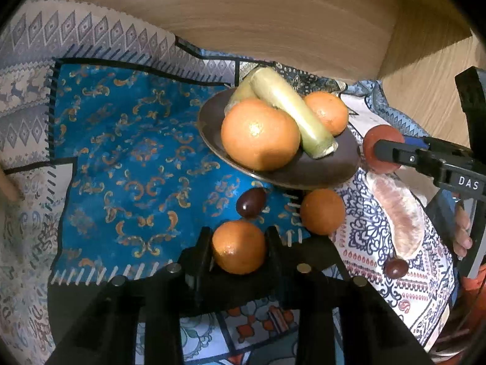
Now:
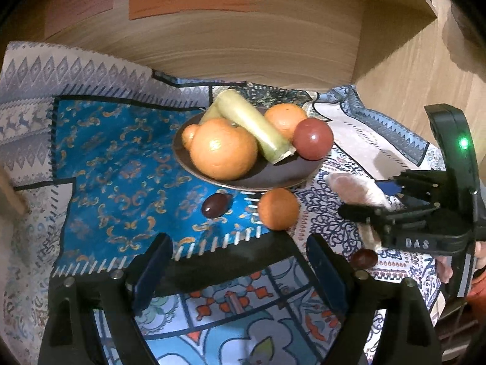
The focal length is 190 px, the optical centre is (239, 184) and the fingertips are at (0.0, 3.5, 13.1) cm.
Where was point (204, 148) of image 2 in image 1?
[243, 131]
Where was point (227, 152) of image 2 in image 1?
[271, 139]
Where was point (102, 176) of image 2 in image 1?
[109, 155]
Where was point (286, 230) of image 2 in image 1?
[328, 235]
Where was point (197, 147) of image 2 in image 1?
[234, 130]
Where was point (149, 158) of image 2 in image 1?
[167, 137]
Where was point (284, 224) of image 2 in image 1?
[330, 229]
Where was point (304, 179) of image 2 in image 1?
[346, 179]
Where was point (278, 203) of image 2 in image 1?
[328, 205]
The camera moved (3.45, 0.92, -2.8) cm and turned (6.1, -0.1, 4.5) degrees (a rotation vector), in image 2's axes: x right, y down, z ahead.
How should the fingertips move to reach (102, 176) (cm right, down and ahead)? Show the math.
In image 1: (109, 155)
Lens distortion: too large to triangulate
Estimated depth: about 19.3 cm
Right of the camera: about -17.2 cm
Down from the camera: about -1.0 cm
Offset = (right, down, depth) - fingertips = (-17.2, -1.0, 19.3) - (0.0, 3.5, 13.1) = (-17.2, -4.5, 6.2) cm
Is that point where the fingertips would close? no
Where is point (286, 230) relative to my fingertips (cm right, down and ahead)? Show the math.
In image 1: (328, 235)
Lens distortion: too large to triangulate
Estimated depth: about 16.3 cm
Right of the camera: about 4.2 cm
Down from the camera: about 4.2 cm
Offset = (right, down, depth) - fingertips = (4.2, 4.2, 16.3) - (0.0, 3.5, 13.1) = (4.2, 0.7, 3.2) cm
Is that point where the fingertips would close? no
